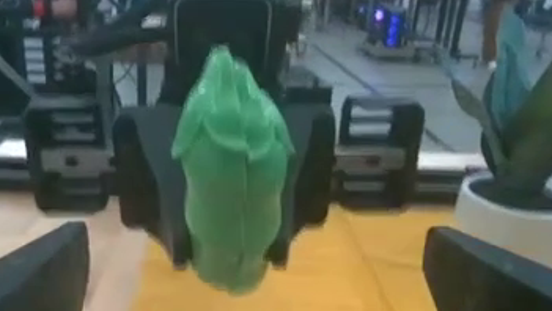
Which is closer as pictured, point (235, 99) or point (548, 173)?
point (235, 99)

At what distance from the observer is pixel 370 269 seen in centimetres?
49.4

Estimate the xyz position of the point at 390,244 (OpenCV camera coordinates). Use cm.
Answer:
(11.5, 9.2, 54.1)

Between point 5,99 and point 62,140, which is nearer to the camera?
point 62,140

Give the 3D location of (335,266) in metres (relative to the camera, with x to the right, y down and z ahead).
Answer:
(0.055, 0.105, 0.492)

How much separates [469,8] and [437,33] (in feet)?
1.02

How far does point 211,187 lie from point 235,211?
1.0cm

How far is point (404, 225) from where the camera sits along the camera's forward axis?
1.928 ft

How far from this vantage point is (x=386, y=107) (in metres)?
0.24

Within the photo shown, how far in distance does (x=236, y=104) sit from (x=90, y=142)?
0.418 ft

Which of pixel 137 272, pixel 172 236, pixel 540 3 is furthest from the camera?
pixel 540 3

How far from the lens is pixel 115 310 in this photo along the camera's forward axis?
39.8cm

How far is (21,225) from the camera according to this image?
1.692 feet

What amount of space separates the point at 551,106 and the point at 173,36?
0.33 metres

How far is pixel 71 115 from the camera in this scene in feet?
0.74

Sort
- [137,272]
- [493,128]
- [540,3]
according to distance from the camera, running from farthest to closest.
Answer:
[540,3] → [493,128] → [137,272]

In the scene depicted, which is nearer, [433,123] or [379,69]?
[433,123]

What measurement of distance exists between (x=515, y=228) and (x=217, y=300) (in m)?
0.27

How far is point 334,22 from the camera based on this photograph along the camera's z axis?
4.72 meters

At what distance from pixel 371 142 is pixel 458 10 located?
4810 millimetres

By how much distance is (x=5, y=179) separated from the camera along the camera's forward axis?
58.7 centimetres

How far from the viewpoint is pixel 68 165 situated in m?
0.23

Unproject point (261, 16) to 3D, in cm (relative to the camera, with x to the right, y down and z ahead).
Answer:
(-0.7, -6.2, 23.3)
